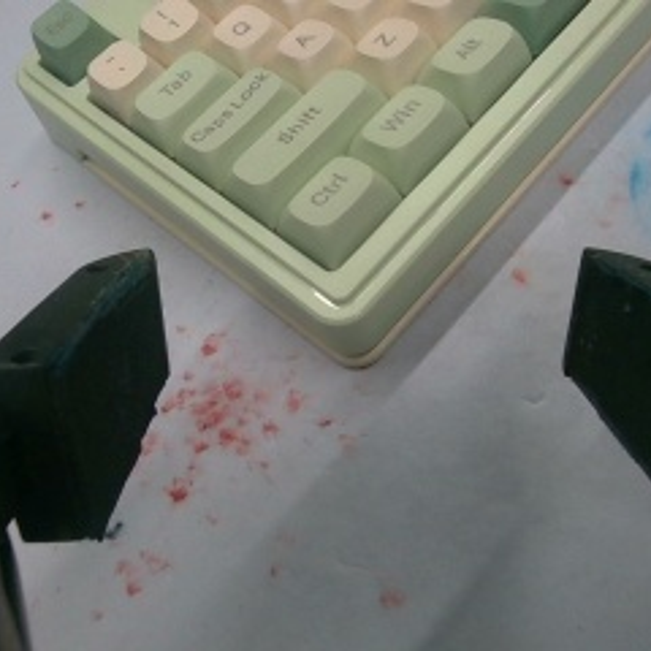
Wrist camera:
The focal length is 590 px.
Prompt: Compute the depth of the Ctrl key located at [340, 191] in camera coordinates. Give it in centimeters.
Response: 12.2 cm.

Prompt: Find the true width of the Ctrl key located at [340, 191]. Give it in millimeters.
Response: 21 mm.

